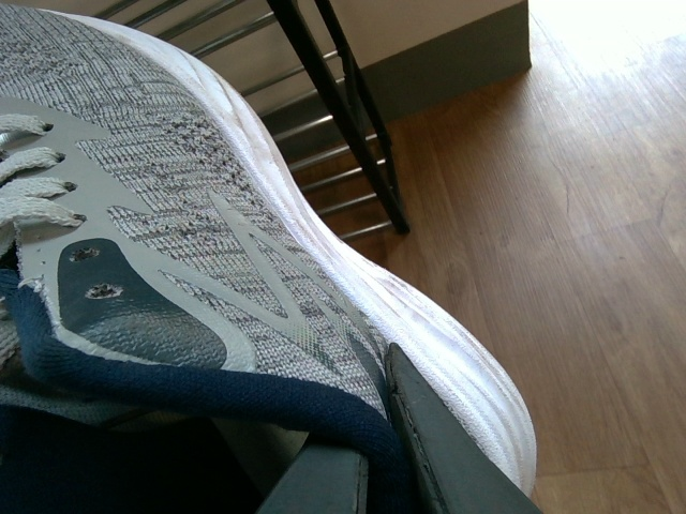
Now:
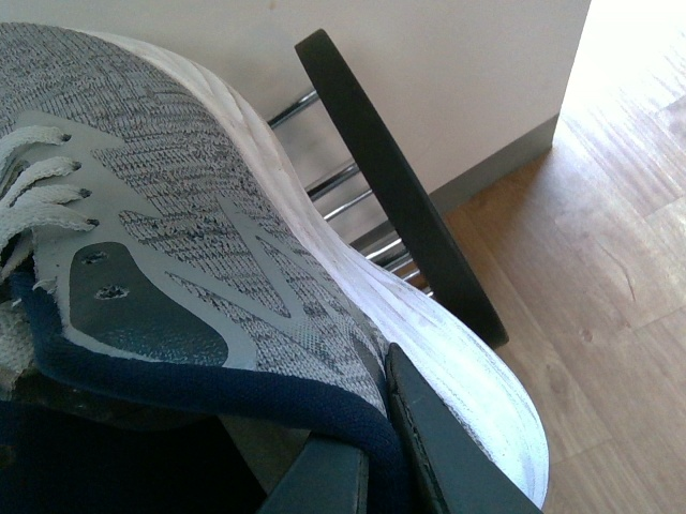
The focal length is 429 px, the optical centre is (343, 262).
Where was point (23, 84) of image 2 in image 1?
out of view
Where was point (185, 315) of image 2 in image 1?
on the gripper
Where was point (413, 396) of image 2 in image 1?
on the gripper
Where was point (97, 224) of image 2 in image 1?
moved
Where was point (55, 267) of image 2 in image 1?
moved
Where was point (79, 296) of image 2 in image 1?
on the gripper
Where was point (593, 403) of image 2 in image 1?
hidden
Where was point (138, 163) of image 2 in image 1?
moved
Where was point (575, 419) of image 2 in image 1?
hidden
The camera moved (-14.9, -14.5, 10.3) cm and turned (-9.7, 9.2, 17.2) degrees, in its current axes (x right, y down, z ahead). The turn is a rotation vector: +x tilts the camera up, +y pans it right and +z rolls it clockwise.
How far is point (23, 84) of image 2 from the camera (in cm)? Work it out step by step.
Match in image 1: out of view, so can't triangulate
Estimated depth ≈ 13.6 cm
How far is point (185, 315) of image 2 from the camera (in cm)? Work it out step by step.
Match in image 1: it moves with the camera, so can't triangulate
Estimated depth ≈ 7.6 cm
